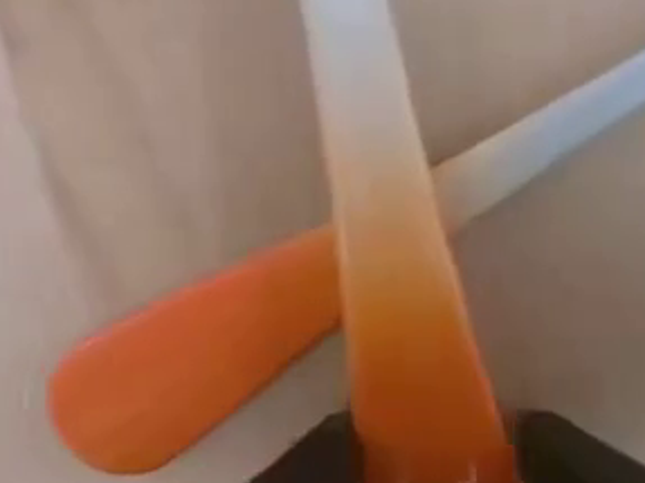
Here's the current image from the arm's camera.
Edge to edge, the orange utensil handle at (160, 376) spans 17 mm.
